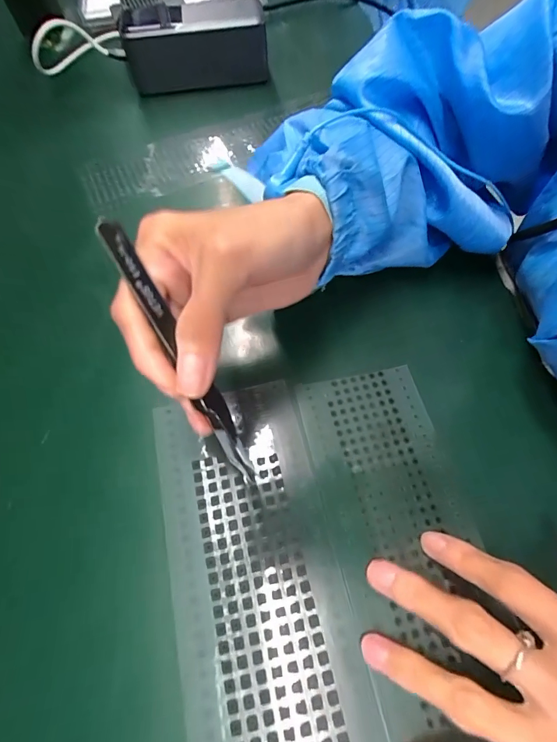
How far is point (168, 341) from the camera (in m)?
0.141
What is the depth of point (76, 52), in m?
0.318
